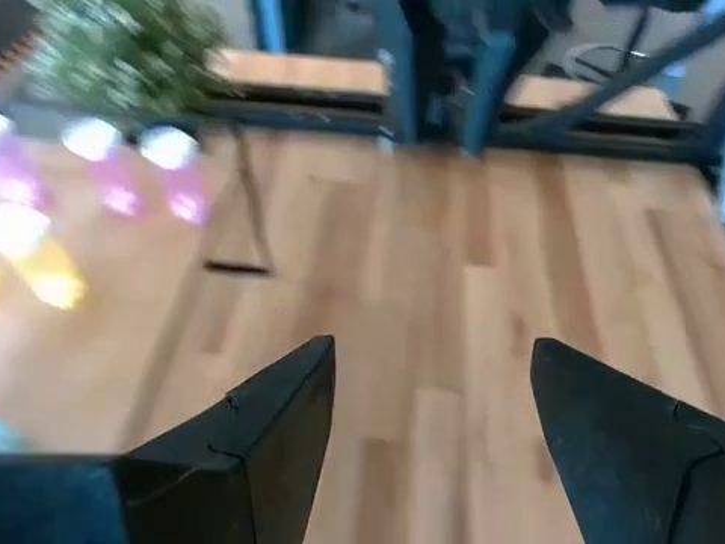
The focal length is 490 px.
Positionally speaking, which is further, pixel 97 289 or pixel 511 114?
pixel 511 114

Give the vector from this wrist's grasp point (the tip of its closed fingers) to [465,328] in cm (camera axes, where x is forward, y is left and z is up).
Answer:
(35.5, -8.1, -3.4)

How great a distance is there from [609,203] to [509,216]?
0.129m

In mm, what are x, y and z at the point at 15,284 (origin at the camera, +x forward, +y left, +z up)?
(317, 214, -8)

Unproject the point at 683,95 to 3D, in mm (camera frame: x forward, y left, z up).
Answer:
(2166, -1497, 822)

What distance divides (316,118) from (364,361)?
347mm

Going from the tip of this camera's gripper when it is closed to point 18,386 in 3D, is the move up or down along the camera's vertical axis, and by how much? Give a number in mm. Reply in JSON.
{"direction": "down", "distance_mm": 42}

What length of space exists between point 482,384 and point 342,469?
5.55 inches

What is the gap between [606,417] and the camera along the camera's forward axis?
0.074 metres

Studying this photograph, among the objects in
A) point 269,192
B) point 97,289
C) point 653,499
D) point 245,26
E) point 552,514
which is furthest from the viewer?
point 245,26

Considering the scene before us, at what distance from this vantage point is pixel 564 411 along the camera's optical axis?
88 mm

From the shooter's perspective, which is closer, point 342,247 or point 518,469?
point 518,469

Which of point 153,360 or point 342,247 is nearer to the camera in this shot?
point 153,360

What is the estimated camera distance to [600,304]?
0.478 meters

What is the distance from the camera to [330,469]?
15.19 inches

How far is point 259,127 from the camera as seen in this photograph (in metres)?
0.654

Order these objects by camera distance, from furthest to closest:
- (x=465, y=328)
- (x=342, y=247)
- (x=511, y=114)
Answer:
(x=511, y=114) > (x=342, y=247) > (x=465, y=328)

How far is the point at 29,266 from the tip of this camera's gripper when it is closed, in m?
0.264

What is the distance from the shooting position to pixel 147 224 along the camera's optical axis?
1.146ft

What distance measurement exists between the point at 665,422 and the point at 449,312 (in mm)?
413

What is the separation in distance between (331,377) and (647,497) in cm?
5.8

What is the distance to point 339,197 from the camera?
0.574 m

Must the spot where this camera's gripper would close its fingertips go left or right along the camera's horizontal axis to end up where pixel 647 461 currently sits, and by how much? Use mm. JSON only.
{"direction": "right", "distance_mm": 21}

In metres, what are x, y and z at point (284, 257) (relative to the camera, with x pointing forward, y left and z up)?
(0.519, 0.080, 0.015)

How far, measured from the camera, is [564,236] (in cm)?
53.5

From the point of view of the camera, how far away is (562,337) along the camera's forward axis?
45.5cm

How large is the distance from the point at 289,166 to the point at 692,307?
47.6 cm
